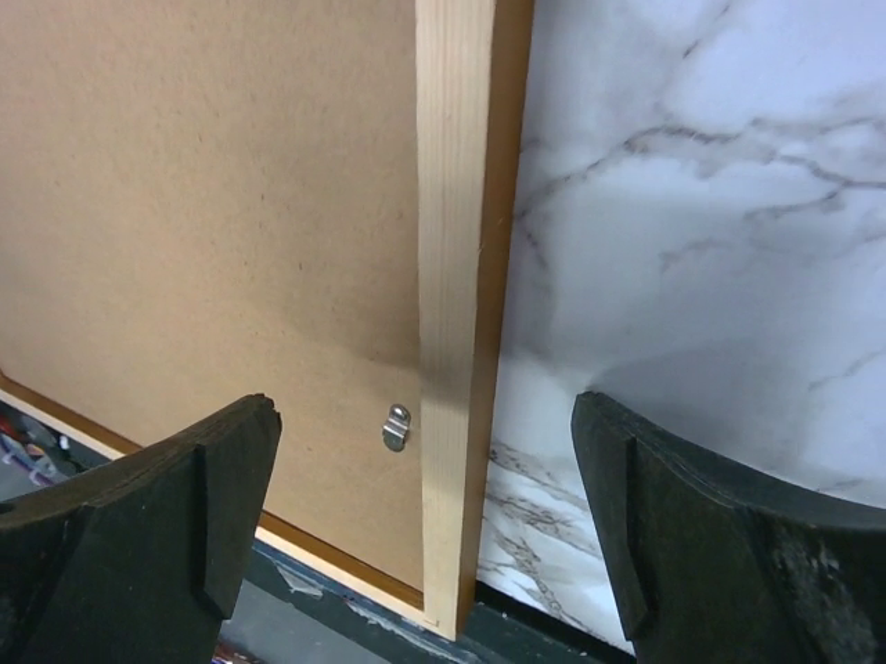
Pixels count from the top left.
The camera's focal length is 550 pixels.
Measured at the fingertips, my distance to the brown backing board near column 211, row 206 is 94 millimeters.
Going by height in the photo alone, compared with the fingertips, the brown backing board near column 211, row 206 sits higher.
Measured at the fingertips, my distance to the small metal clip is 43 millimeters.
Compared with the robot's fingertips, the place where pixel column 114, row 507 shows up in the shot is lower.
